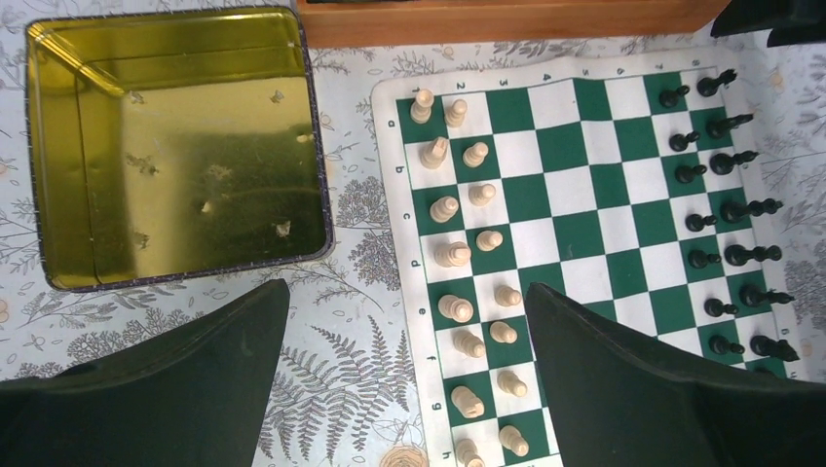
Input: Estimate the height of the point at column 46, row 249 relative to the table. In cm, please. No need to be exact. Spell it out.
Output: Five centimetres.
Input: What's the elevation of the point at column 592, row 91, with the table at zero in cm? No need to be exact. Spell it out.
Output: Zero centimetres.
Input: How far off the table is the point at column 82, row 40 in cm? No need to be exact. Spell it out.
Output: Four centimetres.
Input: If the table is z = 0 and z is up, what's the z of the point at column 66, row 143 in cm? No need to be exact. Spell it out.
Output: Two centimetres.
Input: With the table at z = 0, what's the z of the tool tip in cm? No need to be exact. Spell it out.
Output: Eighteen centimetres.
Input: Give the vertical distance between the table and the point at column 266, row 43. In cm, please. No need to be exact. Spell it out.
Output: Two centimetres.
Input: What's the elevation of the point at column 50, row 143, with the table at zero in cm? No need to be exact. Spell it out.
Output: Four centimetres.
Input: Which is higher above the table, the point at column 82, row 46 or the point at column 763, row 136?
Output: The point at column 82, row 46.
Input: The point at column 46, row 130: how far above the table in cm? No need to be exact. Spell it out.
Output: Four centimetres.
